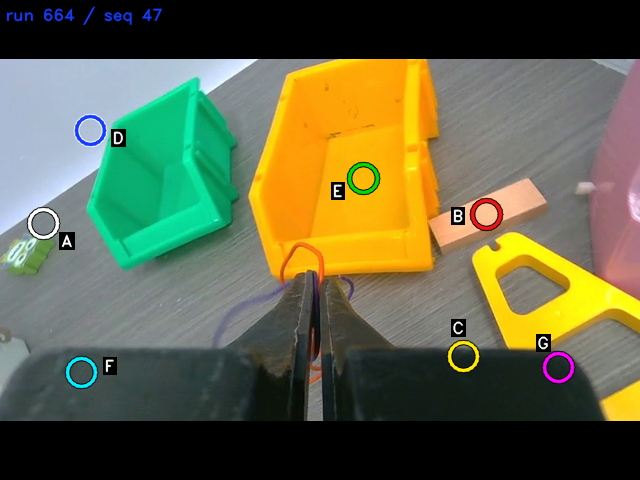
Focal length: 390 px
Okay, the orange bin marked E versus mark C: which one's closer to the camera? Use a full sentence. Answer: Between the orange bin marked E and mark C, the lens is nearest to mark C.
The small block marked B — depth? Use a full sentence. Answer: From where the picture was taken, the small block marked B is about 27.2 centimetres away.
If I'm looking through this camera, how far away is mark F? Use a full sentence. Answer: In camera coordinates, mark F has a depth of 3.3 centimetres.
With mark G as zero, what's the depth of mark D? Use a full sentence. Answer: Mark D sits deeper in the scene than mark G, by 54.5 centimetres.
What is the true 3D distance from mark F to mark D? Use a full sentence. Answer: The vector from mark F to mark D has a length of 65.6 centimetres.
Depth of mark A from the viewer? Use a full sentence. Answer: The estimated depth of mark A from the camera is 57.0 centimetres.
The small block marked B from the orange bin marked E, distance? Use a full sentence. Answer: In the real scene, the small block marked B and the orange bin marked E are separated by 11.7 centimetres, point to point.
